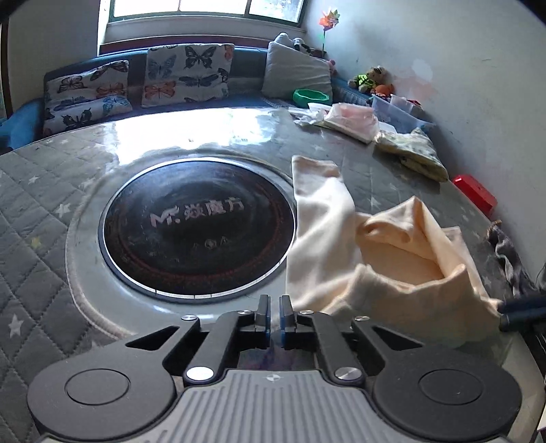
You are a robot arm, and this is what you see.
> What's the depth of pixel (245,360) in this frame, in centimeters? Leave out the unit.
17.6
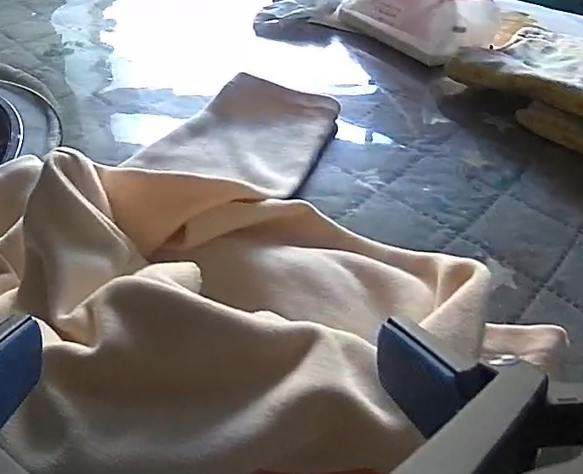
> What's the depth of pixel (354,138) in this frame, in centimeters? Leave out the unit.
38.7
